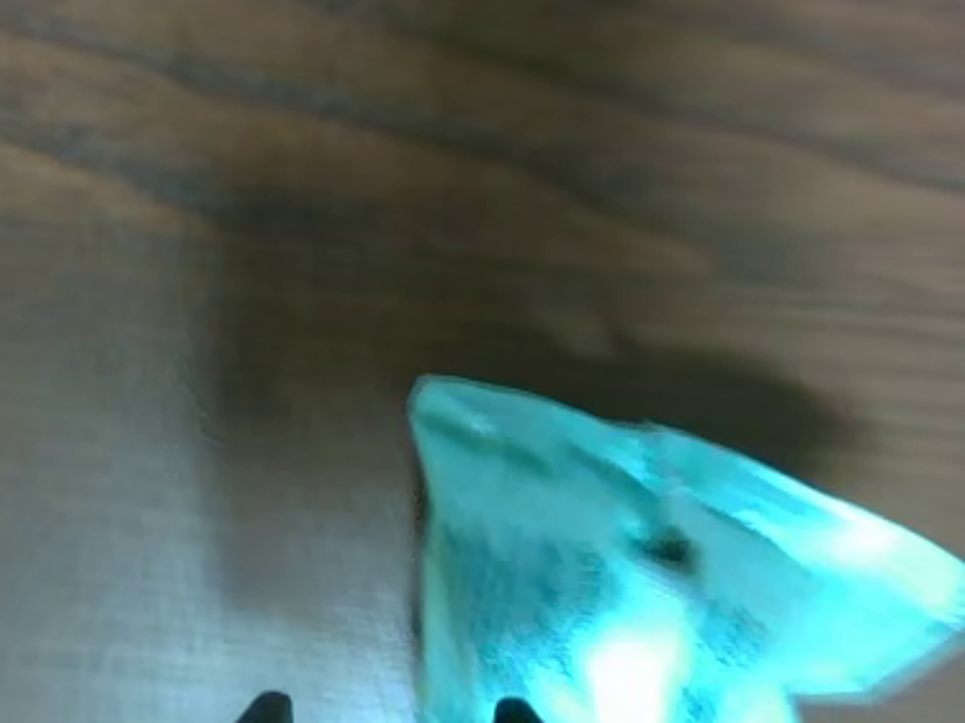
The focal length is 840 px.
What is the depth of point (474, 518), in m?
0.136
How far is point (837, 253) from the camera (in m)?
0.140
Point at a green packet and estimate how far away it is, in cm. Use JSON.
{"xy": [665, 593], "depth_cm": 13.2}
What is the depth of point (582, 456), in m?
0.136
